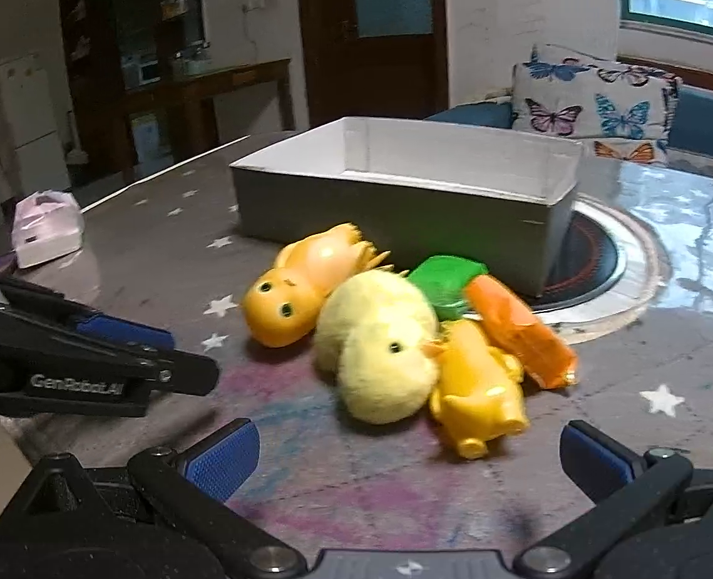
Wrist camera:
**Question:** please estimate depth for the surface at (490,122)
Roughly is fine. Tell me briefly.
**Answer:** Seen from the camera, the surface at (490,122) lies at a depth of 152cm.

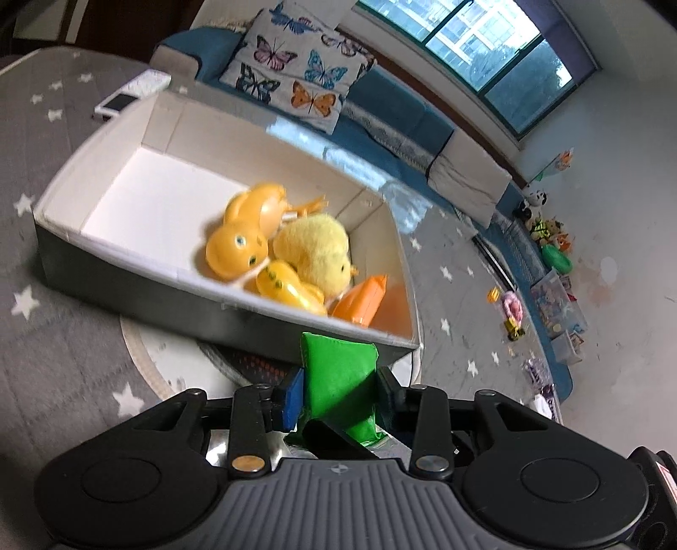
**Question:** please estimate depth for the surface at (483,413)
Roughly is fine. Tell me briefly.
**Answer:** Seen from the camera, the surface at (483,413) lies at a depth of 8cm.

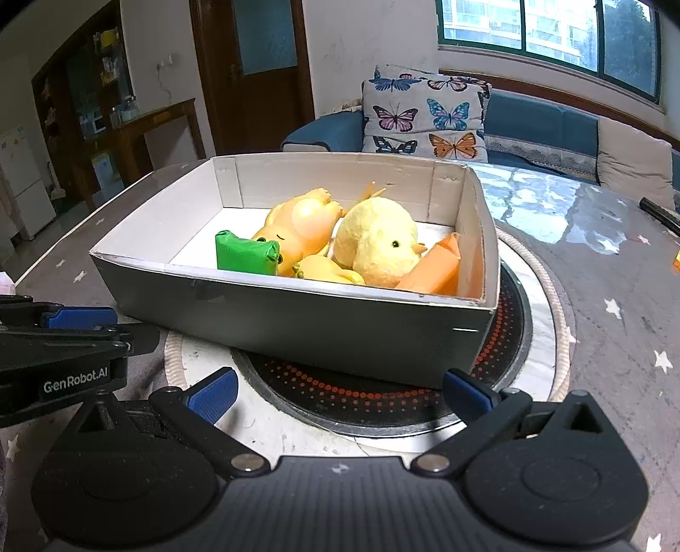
**Question:** please estimate depth for the surface at (139,67)
Roughly is fine. Tell me briefly.
**Answer:** Seen from the camera, the surface at (139,67) lies at a depth of 170cm.

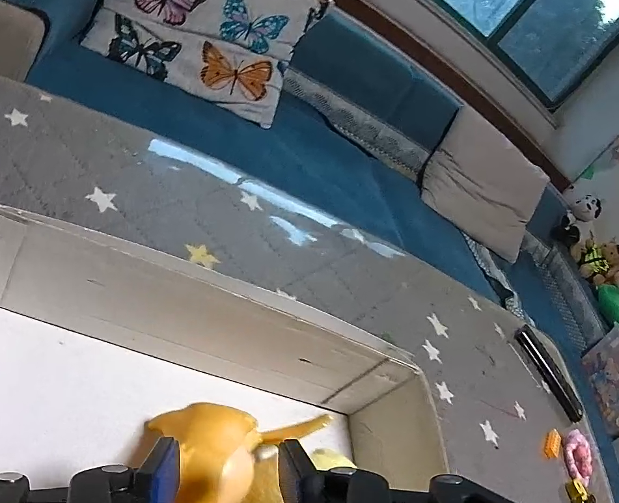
**Question:** please estimate depth for the surface at (375,375)
Roughly is fine. Tell me briefly.
**Answer:** Seen from the camera, the surface at (375,375) lies at a depth of 29cm.

